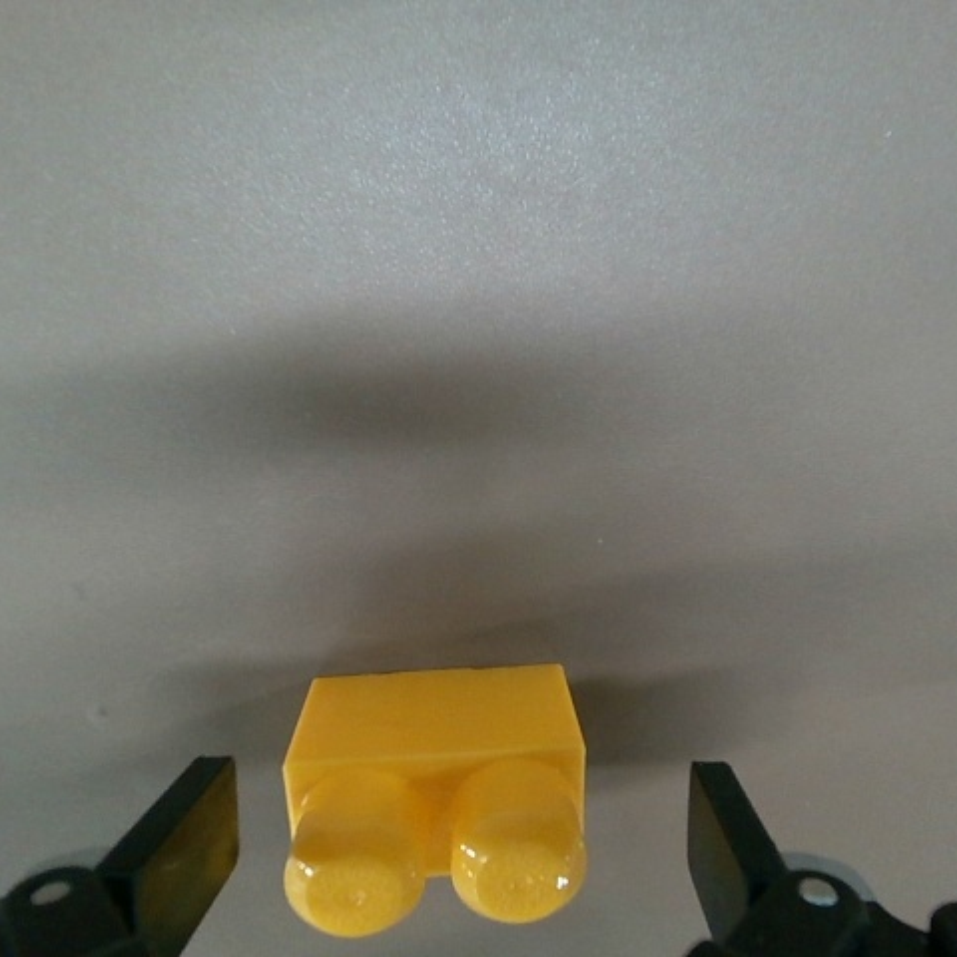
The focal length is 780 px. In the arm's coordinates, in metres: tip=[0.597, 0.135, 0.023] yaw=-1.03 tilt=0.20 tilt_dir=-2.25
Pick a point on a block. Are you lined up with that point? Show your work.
Block: at (421, 776)
Going straight down, the gripper lands at: (465, 761)
Offset right in the image: about -0.009 m
Offset up in the image: about -0.004 m
Image right, in the arm's axes = (cos(yaw), sin(yaw)) = (cos(-1.03), sin(-1.03)) = (0.515, -0.857)
Image up, in the arm's axes = (-sin(yaw), cos(yaw)) = (0.857, 0.515)
Move = offset right * image right + offset up * image up = -0.009 * (0.515, -0.857) + (-0.004) * (0.857, 0.515) = (-0.008, 0.006) m
New position = tip + move = (0.597, 0.135) + (-0.008, 0.006) = (0.589, 0.141) m
Distance to move = sqrt((-0.008)^2 + 0.006^2) = 0.010 m
Lined up (within 0.02 m)? 0.010 < 0.02, so yes
